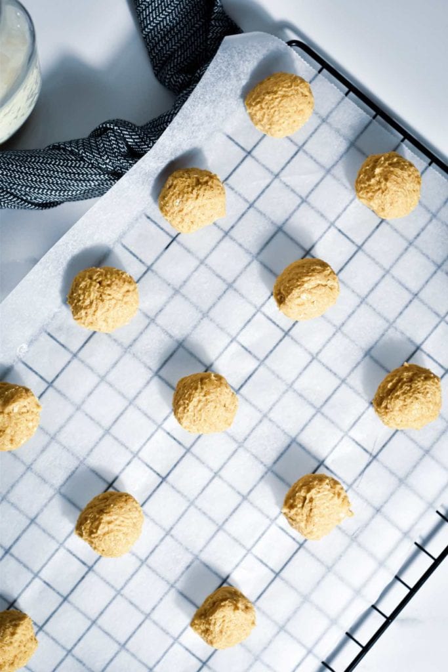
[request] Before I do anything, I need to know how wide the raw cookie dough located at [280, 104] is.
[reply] The raw cookie dough located at [280, 104] is approximately 4.0 cm in width.
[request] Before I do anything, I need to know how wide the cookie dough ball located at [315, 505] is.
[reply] The cookie dough ball located at [315, 505] is approximately 3.8 cm in width.
